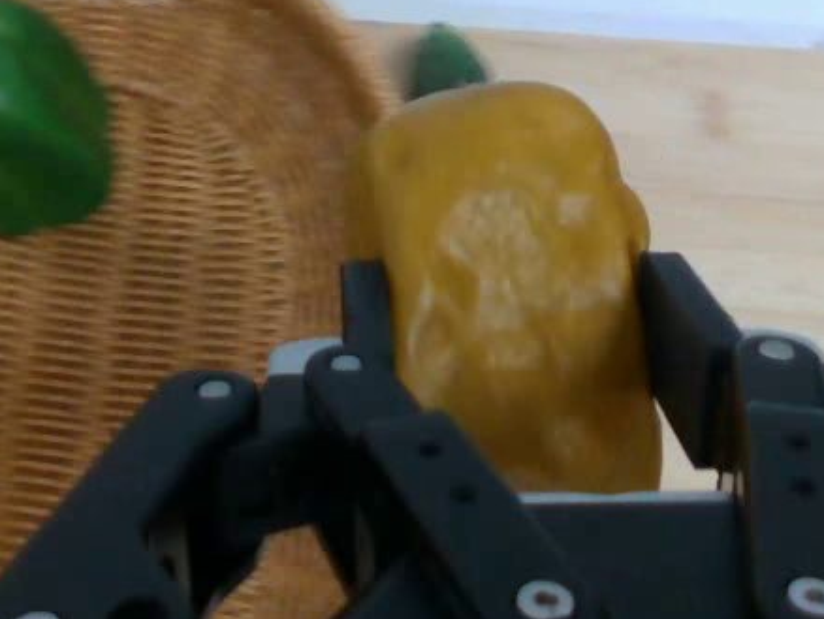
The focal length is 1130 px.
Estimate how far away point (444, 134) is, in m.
0.192
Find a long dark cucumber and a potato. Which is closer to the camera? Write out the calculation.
Long dark cucumber: at (444, 59), depth ≈ 44.4 cm
Potato: at (507, 273), depth ≈ 17.7 cm
Depths: 17.7 < 44.4
Closer: potato
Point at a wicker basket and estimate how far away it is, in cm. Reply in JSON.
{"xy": [196, 303], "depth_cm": 43.5}
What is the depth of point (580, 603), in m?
0.092
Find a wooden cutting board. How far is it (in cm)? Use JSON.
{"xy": [781, 151], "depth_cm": 47.6}
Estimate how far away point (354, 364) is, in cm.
14.6
